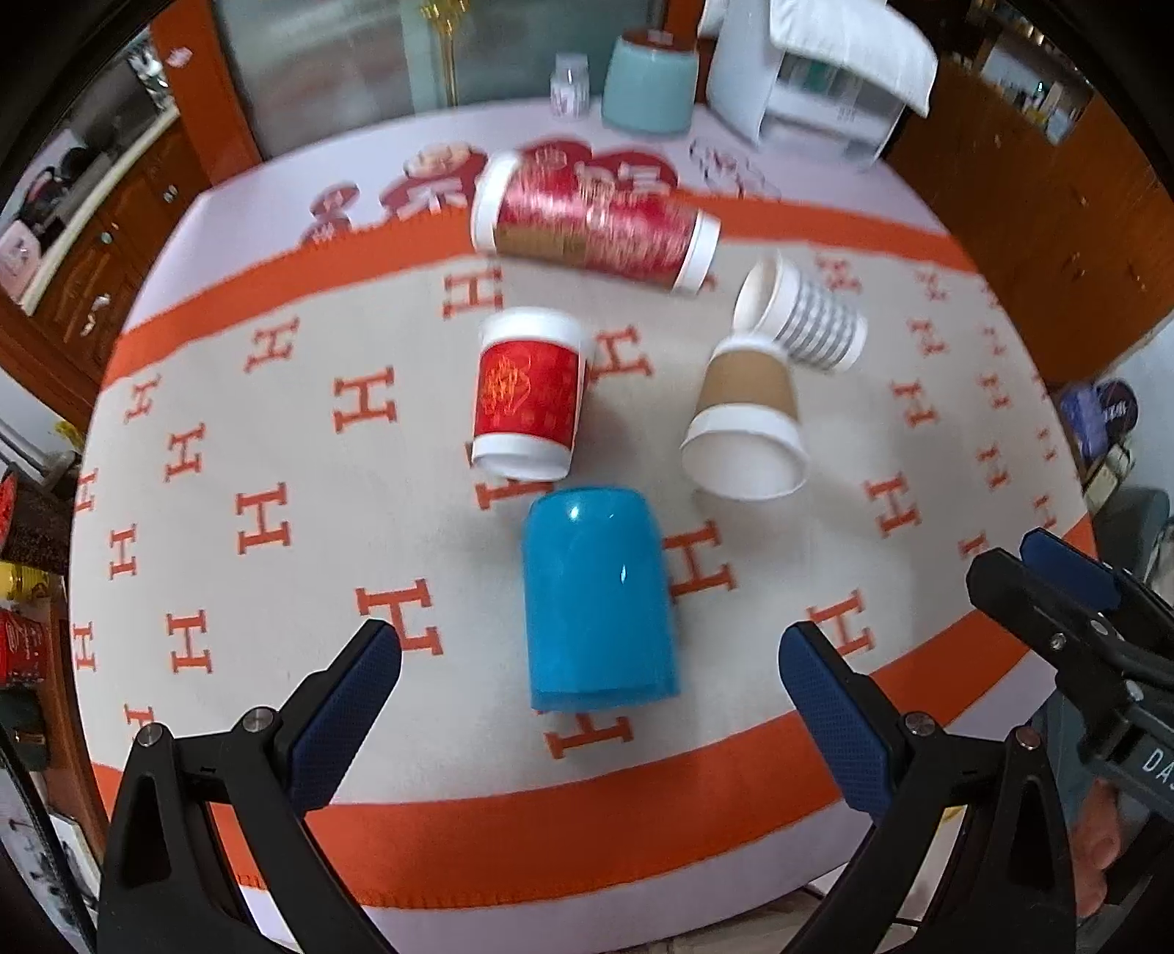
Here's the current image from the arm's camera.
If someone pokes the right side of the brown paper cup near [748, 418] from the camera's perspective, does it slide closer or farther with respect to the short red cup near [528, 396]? closer
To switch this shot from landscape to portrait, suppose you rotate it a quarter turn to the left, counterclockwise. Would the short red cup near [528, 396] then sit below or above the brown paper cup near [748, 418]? below
